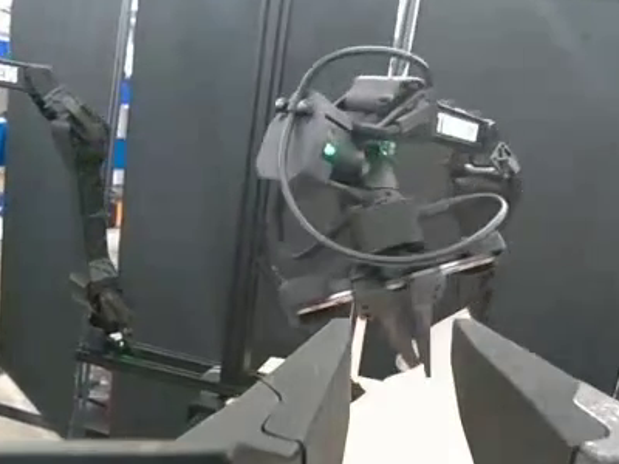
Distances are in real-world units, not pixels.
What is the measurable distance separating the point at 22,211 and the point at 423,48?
166.4 centimetres

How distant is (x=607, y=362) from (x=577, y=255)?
33.1cm

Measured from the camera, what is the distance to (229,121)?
1486mm

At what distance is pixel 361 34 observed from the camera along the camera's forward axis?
1471 millimetres

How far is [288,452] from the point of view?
0.053m

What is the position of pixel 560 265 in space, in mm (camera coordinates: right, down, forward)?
(732, 96, 1400)

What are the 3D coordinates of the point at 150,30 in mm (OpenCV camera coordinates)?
(-473, -607, 1573)

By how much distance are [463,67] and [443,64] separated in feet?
0.190

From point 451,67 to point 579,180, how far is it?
1.603ft

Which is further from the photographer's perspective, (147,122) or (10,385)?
(10,385)

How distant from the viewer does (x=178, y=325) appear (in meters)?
1.617

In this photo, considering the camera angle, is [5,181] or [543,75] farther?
[5,181]

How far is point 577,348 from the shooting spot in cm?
140.1

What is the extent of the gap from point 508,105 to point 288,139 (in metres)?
1.198

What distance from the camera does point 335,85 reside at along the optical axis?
145.9cm

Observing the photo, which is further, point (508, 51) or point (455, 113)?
point (508, 51)

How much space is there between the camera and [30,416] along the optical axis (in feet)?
6.821

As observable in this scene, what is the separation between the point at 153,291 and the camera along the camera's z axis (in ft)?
5.400

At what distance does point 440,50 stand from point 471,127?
0.981 metres

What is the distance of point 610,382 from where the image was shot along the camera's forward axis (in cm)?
139.4

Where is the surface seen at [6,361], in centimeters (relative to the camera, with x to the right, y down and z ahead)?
(-132.0, 56.9, 228.2)

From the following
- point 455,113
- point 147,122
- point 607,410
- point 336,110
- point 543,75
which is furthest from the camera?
point 147,122

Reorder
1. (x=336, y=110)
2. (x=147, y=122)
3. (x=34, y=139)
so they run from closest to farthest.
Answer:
(x=336, y=110), (x=147, y=122), (x=34, y=139)
